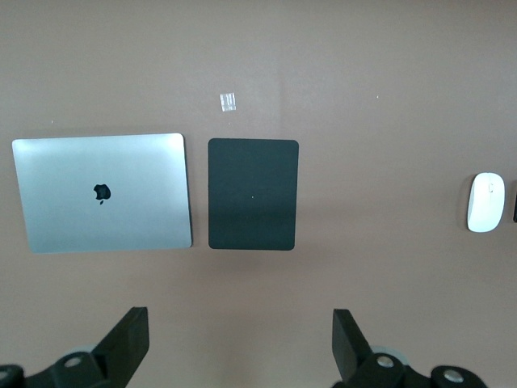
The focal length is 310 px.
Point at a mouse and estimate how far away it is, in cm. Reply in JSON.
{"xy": [487, 191], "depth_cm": 57.8}
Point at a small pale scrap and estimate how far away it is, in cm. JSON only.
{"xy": [227, 99], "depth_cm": 55.2}
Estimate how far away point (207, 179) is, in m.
0.575
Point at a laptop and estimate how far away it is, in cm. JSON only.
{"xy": [98, 193], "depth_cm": 56.7}
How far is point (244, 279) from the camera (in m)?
0.610
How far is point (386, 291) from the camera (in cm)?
61.9
